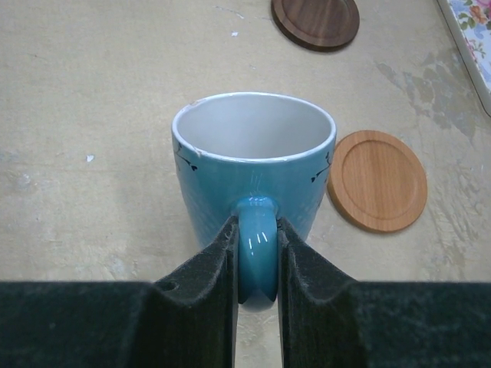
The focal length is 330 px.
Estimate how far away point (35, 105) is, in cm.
24.5
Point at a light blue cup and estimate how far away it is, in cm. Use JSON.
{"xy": [254, 137], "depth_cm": 20.0}
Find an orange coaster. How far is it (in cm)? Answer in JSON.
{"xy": [378, 179], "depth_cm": 27.8}
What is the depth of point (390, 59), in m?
0.328
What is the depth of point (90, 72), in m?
0.261
